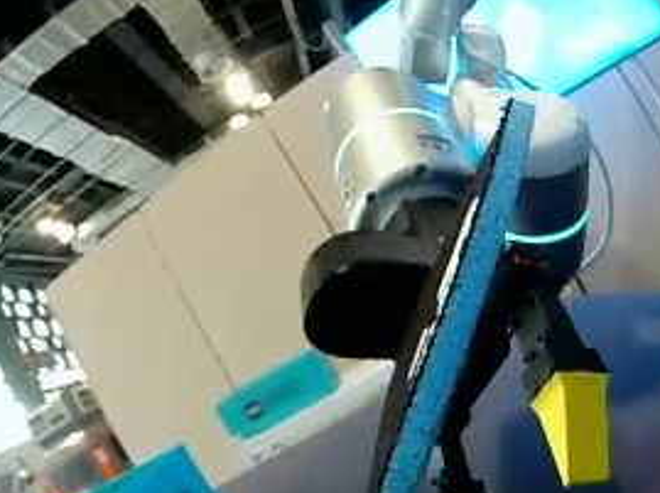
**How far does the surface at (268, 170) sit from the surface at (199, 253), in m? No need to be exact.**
About 0.51 m

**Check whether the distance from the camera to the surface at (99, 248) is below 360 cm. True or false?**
True

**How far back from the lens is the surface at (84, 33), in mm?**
About 5350 mm

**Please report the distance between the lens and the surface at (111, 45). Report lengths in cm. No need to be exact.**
About 609 cm

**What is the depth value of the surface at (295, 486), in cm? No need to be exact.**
About 68 cm

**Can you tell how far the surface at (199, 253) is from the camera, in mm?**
About 2405 mm

